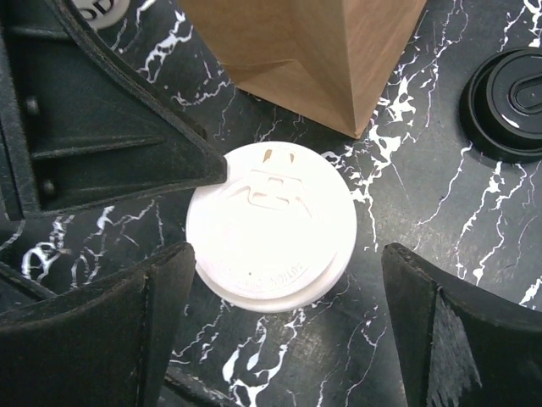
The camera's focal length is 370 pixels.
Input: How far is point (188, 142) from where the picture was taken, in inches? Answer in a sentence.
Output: The camera is separated from point (188, 142) by 6.5 in.
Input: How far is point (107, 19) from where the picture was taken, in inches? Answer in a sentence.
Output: The camera is separated from point (107, 19) by 14.1 in.
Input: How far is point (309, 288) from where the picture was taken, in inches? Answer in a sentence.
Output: The camera is separated from point (309, 288) by 7.1 in.
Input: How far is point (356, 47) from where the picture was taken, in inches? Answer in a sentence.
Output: The camera is separated from point (356, 47) by 6.9 in.
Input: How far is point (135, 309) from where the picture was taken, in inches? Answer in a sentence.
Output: The camera is separated from point (135, 309) by 4.0 in.
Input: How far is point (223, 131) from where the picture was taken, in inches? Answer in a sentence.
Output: The camera is separated from point (223, 131) by 12.9 in.
